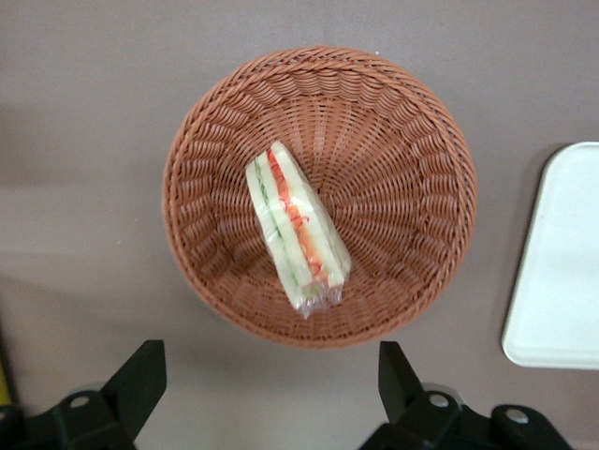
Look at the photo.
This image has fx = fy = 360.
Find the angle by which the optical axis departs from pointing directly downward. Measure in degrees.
19
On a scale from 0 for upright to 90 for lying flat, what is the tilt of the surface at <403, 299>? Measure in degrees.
30
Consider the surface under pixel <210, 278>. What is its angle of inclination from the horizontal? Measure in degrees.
56
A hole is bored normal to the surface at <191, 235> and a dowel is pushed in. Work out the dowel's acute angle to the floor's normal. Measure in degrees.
61
